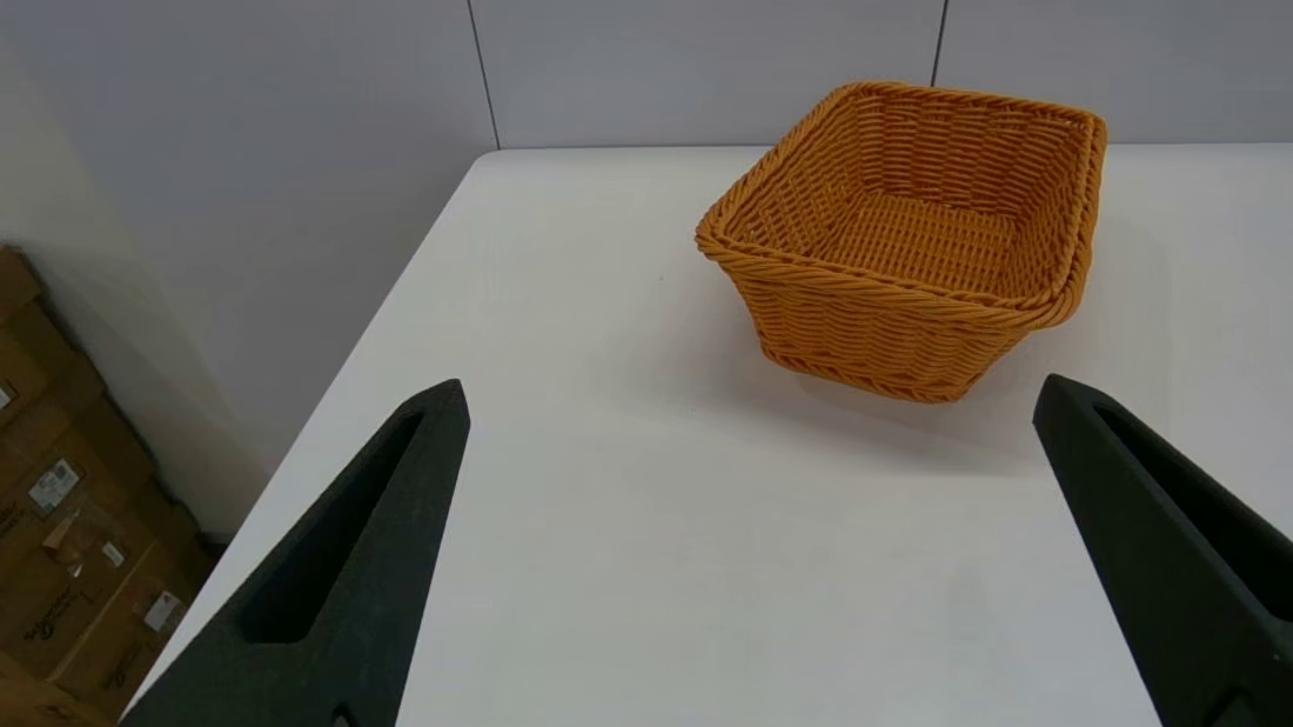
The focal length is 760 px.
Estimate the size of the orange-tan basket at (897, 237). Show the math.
Physical size ≈ 19.9 cm
Opposite edges: (708, 211), (1087, 268)
Apparent size = sqrt((1087 - 708)^2 + (268 - 211)^2) = 383 px
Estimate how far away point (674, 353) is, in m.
0.467
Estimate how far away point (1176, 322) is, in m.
0.492
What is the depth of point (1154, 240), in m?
0.565
